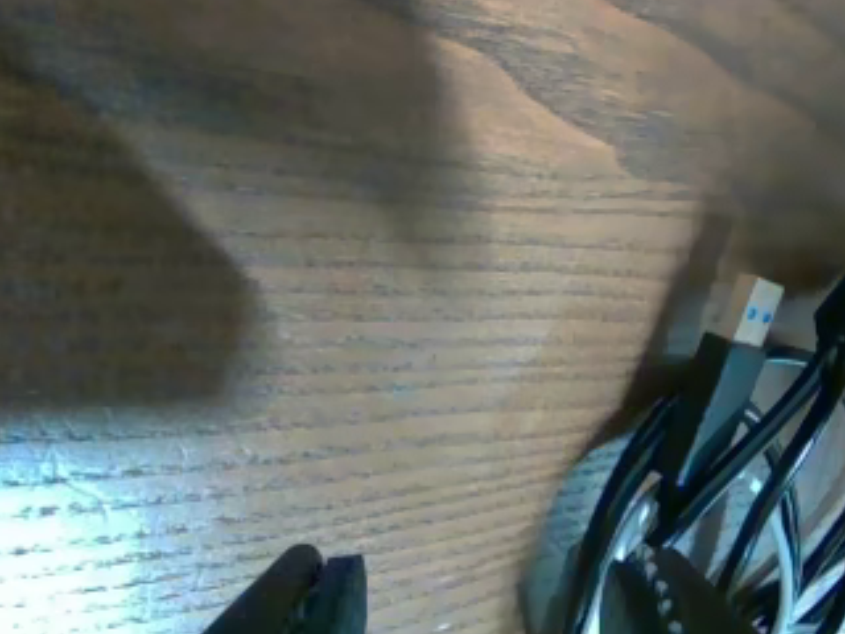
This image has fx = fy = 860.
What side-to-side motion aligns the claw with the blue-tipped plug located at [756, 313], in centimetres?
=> right: 5.2 cm
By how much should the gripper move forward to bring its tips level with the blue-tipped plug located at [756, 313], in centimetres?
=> 7.2 cm
